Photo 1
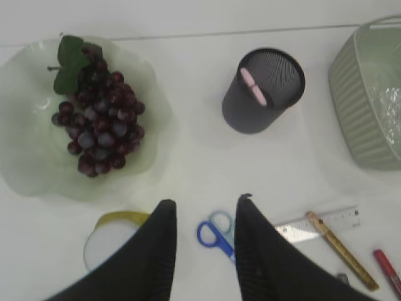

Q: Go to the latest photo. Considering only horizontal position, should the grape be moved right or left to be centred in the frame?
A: Right
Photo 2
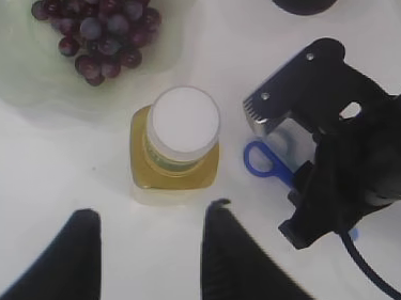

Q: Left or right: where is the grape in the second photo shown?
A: Left
